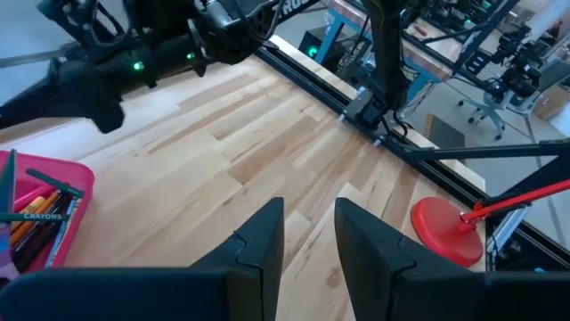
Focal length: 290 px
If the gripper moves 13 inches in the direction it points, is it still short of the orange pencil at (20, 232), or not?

No

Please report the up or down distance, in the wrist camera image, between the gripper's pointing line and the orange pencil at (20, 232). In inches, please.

4.5 down

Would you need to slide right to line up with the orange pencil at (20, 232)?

No

